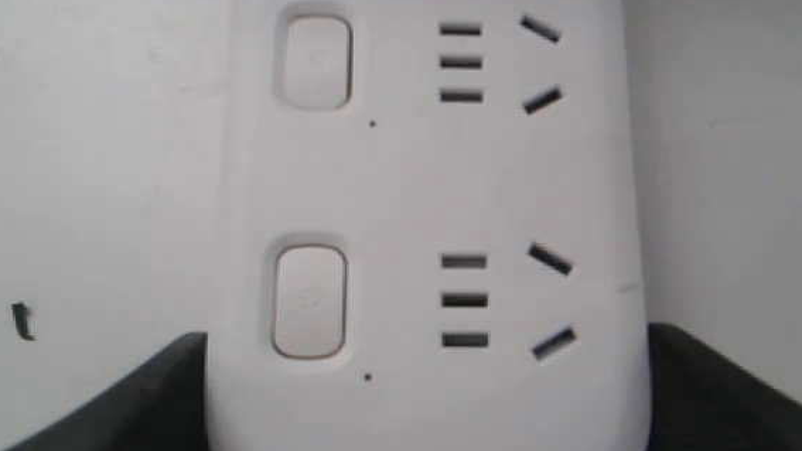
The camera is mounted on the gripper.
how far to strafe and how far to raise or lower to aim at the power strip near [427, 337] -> 0.0 inches left, 0.8 inches up
